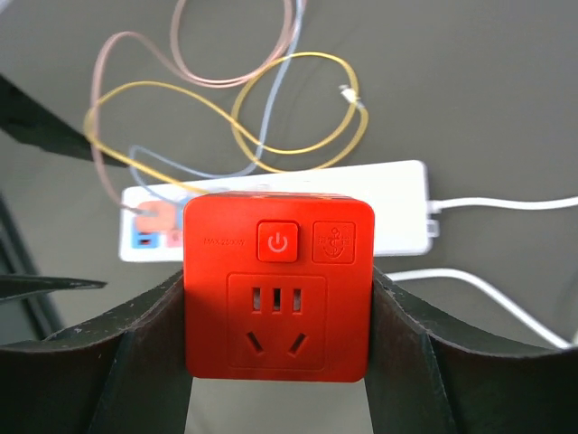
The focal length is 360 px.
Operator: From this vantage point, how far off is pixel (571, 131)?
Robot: 29.3 centimetres
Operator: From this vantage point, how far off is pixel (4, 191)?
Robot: 46.5 centimetres
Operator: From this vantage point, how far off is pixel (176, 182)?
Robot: 35.8 centimetres
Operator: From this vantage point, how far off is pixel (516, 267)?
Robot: 28.9 centimetres
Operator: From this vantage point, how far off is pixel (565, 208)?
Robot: 28.5 centimetres
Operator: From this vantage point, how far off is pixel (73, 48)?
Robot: 47.1 centimetres
